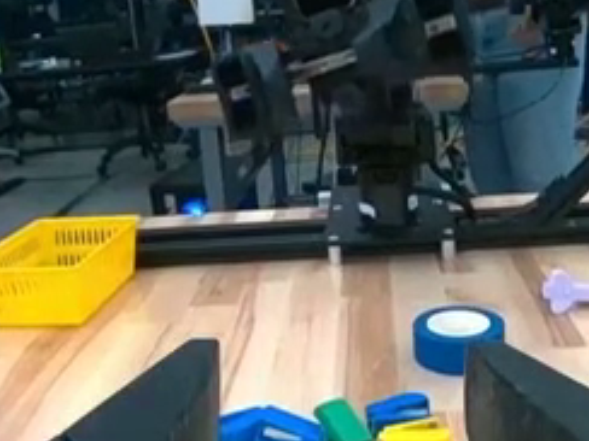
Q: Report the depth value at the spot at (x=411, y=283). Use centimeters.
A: 68.6 centimeters
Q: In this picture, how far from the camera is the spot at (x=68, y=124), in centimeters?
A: 440.2 centimeters
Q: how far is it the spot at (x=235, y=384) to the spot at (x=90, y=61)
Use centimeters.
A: 378.0 centimeters
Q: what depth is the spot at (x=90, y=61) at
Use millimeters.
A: 4051 millimeters
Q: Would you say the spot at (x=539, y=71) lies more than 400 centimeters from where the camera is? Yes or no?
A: no
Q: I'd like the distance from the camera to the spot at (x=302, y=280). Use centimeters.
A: 71.6 centimeters
